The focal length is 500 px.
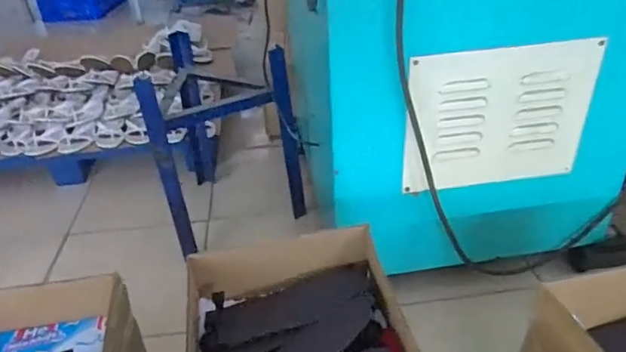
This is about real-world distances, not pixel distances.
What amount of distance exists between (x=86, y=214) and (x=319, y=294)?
0.98m

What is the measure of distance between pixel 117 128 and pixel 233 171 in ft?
1.24

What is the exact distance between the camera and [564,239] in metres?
1.08

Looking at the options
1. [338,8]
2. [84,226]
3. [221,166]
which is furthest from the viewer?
[221,166]

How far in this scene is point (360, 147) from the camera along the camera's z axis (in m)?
0.91

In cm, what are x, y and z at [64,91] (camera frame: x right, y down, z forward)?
(-85.5, -28.9, 170.7)

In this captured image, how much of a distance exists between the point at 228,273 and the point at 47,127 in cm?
104.9

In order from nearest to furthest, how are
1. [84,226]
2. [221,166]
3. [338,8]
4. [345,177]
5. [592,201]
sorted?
[338,8]
[345,177]
[592,201]
[84,226]
[221,166]

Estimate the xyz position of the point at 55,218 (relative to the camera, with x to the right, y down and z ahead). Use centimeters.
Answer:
(-80.9, 13.4, 155.9)

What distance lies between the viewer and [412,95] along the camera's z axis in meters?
0.85

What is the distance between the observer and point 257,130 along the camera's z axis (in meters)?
1.81

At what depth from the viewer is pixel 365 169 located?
3.065ft

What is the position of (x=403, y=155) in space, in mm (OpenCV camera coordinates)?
(167, -39, 921)

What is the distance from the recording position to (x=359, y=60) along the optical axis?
819 millimetres

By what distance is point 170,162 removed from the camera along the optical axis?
115.2cm

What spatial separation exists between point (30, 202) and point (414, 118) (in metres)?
1.25

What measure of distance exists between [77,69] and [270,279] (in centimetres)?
135.2

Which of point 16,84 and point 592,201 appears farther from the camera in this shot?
point 16,84

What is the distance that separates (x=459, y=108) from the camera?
88.5 cm

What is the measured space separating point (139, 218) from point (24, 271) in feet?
1.24

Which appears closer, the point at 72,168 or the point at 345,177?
the point at 345,177

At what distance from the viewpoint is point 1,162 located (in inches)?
57.32
